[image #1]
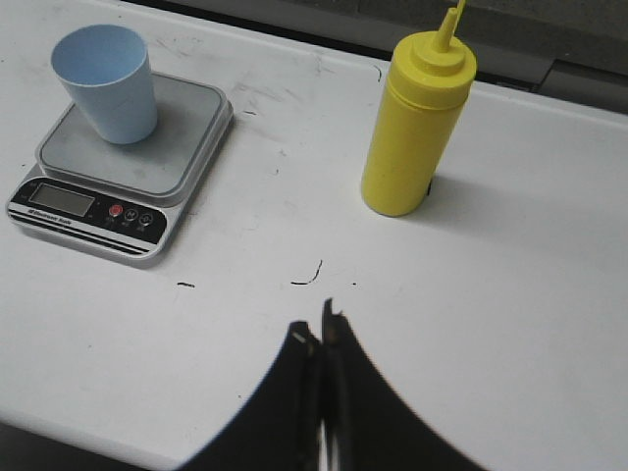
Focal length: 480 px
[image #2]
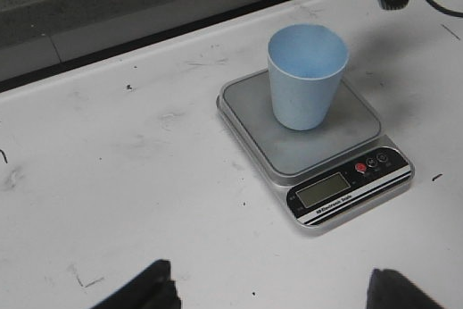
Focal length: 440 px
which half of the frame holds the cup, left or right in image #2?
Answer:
Right
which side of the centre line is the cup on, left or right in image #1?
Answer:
Left
